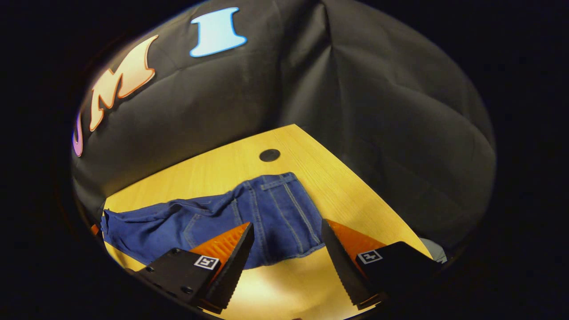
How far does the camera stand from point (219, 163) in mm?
392

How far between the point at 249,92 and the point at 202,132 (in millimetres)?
214

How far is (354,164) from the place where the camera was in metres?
0.726

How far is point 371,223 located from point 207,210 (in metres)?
0.292

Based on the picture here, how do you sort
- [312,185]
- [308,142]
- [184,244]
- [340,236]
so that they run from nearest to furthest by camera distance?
[340,236] < [184,244] < [312,185] < [308,142]

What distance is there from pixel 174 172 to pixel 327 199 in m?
0.483

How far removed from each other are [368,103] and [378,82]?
12.8 cm

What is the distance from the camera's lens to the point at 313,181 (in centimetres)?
29.1

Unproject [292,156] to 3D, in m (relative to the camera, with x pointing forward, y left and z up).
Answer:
(0.372, -0.019, 0.020)

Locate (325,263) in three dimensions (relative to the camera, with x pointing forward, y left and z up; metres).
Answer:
(0.144, -0.056, -0.156)

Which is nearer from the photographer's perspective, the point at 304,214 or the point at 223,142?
the point at 304,214

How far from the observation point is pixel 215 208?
0.226 metres

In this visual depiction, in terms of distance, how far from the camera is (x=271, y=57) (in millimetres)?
348

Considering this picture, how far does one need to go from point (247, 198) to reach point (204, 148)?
1.070 ft

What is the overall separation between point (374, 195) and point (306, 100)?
48.0 centimetres

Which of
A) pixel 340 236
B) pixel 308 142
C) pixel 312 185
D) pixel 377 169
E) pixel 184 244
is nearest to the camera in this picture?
pixel 340 236

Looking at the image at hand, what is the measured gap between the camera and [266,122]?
20.01 inches

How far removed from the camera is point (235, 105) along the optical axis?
1.346 ft

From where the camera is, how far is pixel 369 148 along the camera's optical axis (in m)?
0.606

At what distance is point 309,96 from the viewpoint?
52.8 centimetres

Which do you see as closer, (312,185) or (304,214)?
(304,214)

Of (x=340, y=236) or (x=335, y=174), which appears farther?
(x=335, y=174)

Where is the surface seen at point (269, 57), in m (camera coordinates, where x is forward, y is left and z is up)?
(0.345, 0.052, 0.396)
